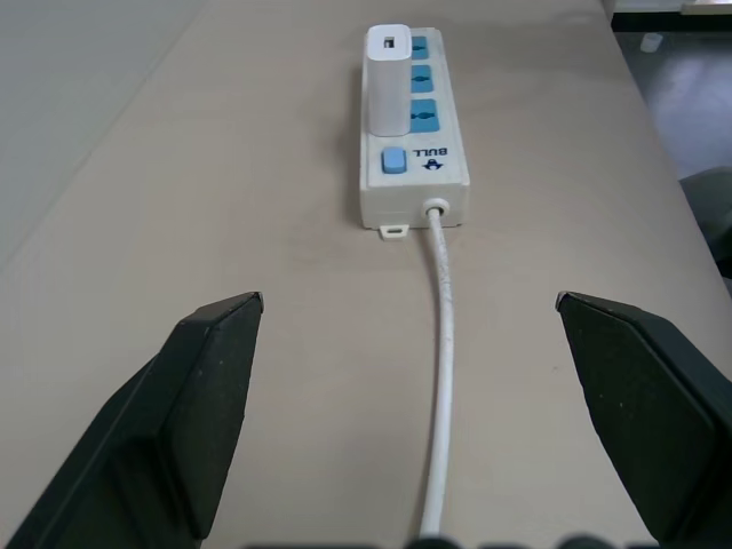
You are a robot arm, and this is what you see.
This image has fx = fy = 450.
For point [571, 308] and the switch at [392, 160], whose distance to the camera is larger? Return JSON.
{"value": "switch at [392, 160]"}
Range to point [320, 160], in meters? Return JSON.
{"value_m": 0.298}
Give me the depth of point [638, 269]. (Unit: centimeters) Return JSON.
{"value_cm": 23.3}
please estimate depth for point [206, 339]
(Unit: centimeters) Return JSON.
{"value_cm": 7.2}
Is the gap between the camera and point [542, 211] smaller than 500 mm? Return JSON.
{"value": true}
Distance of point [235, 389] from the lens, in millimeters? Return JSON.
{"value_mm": 82}
